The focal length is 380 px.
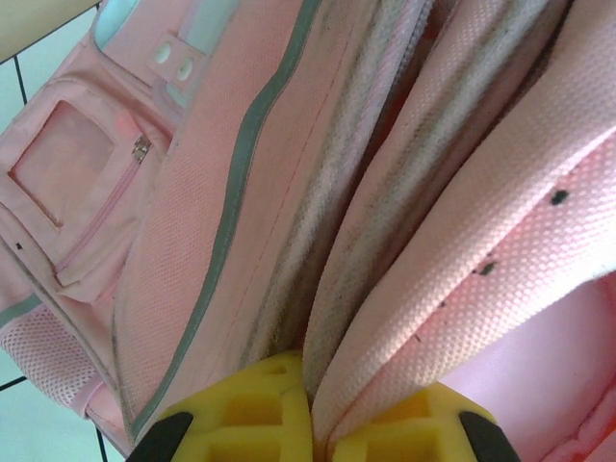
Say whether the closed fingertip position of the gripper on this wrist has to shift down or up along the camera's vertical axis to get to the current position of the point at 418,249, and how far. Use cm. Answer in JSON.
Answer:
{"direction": "up", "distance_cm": 3.2}

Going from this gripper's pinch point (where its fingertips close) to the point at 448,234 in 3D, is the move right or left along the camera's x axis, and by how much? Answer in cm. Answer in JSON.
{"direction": "right", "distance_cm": 2.0}

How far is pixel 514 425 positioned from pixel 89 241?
258 millimetres

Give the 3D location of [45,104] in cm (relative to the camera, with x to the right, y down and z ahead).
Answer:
(-18.9, -9.3, 27.3)

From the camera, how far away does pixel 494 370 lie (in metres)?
0.165

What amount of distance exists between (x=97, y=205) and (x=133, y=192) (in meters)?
0.027

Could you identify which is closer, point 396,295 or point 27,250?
point 396,295

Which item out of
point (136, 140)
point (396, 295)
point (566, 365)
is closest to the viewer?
point (396, 295)

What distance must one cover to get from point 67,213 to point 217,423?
0.249 meters

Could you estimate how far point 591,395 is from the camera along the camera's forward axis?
6.37 inches

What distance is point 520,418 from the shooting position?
16.5 cm

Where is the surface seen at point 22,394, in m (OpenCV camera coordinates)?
(-0.227, 0.129, 0.302)

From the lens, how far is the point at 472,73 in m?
0.063

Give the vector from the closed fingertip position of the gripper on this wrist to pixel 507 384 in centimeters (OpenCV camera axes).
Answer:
(8.7, 3.2, 7.2)

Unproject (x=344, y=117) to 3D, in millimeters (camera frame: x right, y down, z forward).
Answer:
(8, -24, 78)

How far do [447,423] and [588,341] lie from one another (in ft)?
0.468

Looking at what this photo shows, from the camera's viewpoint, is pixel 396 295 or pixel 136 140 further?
pixel 136 140

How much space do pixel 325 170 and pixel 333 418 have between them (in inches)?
1.84

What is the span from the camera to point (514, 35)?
6.2cm

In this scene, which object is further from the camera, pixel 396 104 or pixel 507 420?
pixel 507 420

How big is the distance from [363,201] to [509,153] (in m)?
0.026

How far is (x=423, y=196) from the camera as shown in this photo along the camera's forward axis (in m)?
0.068

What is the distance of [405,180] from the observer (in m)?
0.067

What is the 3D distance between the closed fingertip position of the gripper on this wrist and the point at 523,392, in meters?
0.123

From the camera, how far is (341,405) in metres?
0.061

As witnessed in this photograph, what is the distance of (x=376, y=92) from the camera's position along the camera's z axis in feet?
0.250

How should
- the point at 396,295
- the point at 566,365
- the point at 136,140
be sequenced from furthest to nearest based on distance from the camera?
the point at 136,140 > the point at 566,365 > the point at 396,295
